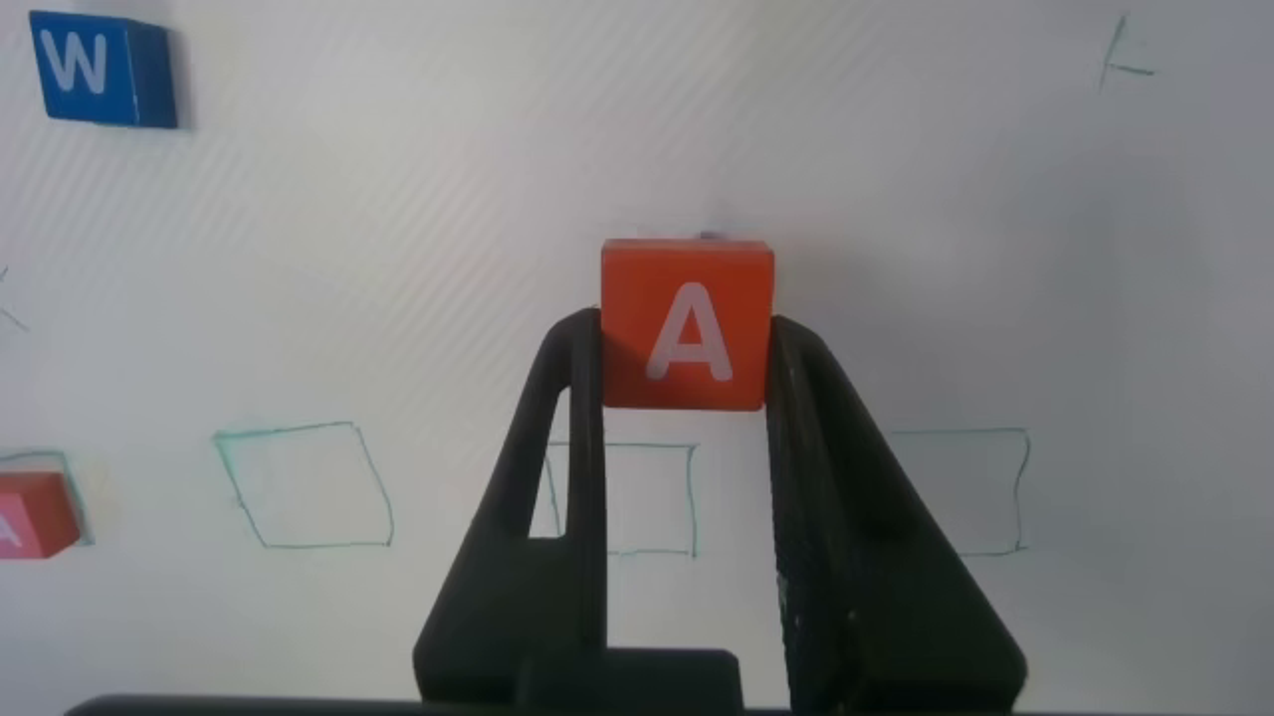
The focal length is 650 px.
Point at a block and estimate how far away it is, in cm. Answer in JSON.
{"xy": [687, 289], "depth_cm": 11.2}
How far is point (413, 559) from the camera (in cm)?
24.4
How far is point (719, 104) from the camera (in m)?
0.19
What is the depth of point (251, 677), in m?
0.27
